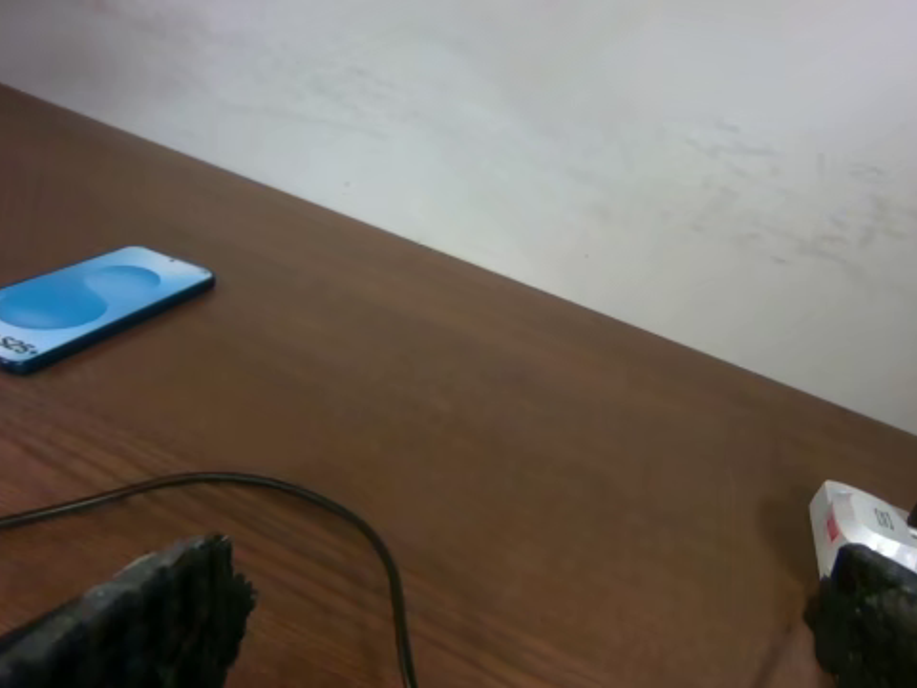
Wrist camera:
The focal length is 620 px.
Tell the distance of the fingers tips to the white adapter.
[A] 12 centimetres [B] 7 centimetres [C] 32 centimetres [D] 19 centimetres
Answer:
[C]
